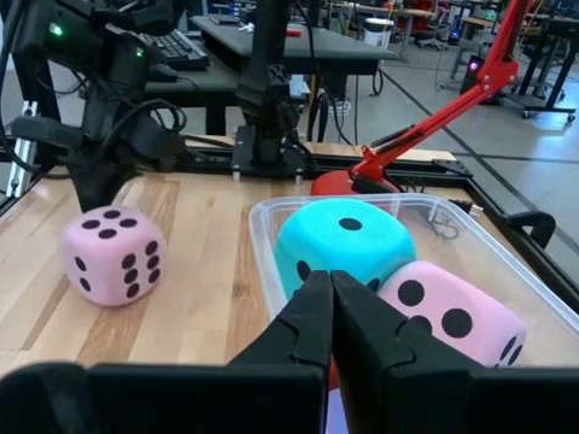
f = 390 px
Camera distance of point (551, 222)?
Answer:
23.2 inches
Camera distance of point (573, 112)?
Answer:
163.3 inches
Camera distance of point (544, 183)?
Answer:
110.8 inches
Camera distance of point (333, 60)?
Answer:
42.0 inches
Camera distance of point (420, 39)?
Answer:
225.9 inches
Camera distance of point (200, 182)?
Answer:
25.9 inches
